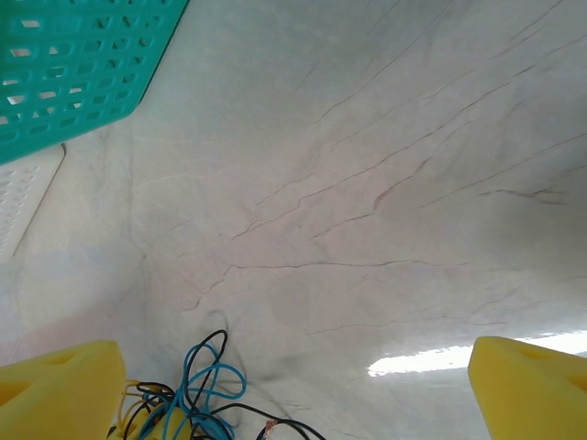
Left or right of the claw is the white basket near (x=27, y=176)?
Left, no doubt.
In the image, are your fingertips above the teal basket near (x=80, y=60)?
No.
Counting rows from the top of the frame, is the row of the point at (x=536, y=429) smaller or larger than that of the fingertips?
The row number is larger for the point at (x=536, y=429).
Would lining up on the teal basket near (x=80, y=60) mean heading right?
no
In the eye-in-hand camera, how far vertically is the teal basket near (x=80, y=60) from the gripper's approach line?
0.068m up.
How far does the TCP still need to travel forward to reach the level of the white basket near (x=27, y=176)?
Around 0.181m forward.
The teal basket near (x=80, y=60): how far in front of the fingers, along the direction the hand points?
Something like 0.082m.
